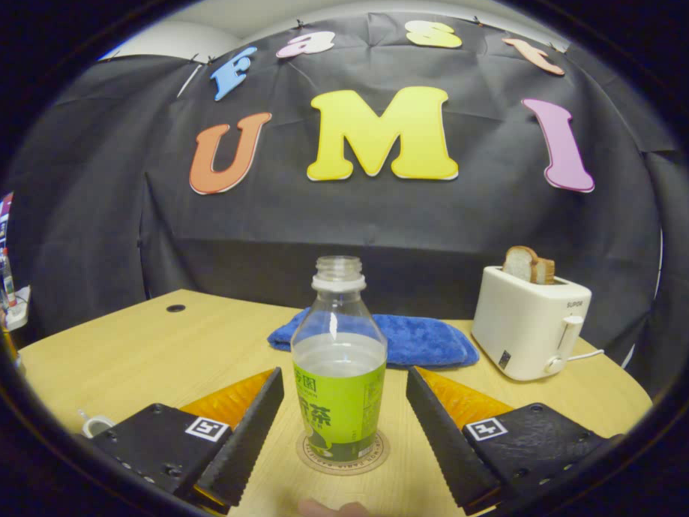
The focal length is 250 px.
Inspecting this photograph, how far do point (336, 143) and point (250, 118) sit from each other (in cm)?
34.9

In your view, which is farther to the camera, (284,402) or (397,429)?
(284,402)

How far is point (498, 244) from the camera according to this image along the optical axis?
17.20 inches

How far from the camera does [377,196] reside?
51.7 centimetres

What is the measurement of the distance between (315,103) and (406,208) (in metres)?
0.452

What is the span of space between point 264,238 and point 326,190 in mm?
213

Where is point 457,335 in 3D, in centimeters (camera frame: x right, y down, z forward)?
(20.8, 15.7, 38.4)

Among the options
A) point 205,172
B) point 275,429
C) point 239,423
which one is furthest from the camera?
point 205,172

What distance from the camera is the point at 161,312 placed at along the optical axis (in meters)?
0.456

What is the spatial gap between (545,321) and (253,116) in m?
0.915

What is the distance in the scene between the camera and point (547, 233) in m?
0.392

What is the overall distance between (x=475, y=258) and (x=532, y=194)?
0.731ft

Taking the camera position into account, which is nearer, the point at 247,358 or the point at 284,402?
the point at 284,402

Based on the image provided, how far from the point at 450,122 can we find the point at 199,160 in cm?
78.5

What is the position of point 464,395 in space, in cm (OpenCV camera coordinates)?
(6.3, 8.1, 9.4)

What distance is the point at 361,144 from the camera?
522 mm

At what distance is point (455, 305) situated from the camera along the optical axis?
1.619 feet

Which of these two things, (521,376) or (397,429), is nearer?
(397,429)

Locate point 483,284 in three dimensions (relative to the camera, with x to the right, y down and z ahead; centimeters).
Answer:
(26.7, 5.3, 40.4)

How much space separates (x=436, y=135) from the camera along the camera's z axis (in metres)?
0.462

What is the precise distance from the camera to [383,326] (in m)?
0.436

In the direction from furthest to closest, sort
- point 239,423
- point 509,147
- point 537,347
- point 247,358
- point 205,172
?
1. point 205,172
2. point 509,147
3. point 247,358
4. point 537,347
5. point 239,423

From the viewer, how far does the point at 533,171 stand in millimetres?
380
